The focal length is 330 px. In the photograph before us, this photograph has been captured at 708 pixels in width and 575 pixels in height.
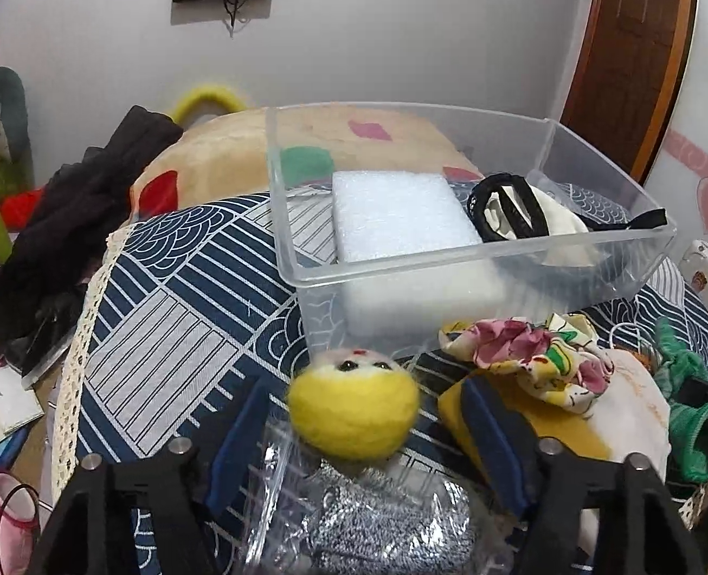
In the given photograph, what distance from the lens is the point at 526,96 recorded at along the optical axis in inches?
64.64

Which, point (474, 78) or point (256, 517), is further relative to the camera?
point (474, 78)

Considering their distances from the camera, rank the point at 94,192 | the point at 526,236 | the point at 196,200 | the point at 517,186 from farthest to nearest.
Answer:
the point at 94,192, the point at 196,200, the point at 517,186, the point at 526,236

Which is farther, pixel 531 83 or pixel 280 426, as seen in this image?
pixel 531 83

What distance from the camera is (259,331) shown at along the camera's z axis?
0.163m

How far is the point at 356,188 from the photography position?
0.197m

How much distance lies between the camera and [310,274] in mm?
97

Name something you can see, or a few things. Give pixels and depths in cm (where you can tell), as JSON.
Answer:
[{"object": "yellow sponge", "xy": [571, 421], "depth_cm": 9.4}, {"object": "beige plush cushion", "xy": [235, 149], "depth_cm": 46.5}, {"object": "floral cloth", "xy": [527, 355], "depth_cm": 9.8}, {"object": "white foam block", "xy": [409, 220], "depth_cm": 17.9}, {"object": "black-and-white cloth", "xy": [521, 214], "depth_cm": 20.7}, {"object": "silver scrubber", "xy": [392, 534]}]

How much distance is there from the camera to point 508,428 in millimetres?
79

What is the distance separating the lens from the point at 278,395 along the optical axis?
14.2 centimetres

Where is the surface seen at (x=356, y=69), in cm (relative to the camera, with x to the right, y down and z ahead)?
(0.6, -99.7, 128.7)

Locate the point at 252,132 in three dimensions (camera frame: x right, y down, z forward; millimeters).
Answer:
(-175, -264, 507)

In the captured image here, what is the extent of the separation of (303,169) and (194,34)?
1.311m

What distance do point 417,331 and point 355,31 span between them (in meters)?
1.527

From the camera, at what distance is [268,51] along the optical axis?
1.102 metres

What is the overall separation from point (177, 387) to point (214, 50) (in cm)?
142.3

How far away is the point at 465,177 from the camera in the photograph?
263mm

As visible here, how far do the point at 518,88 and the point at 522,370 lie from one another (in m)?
2.156
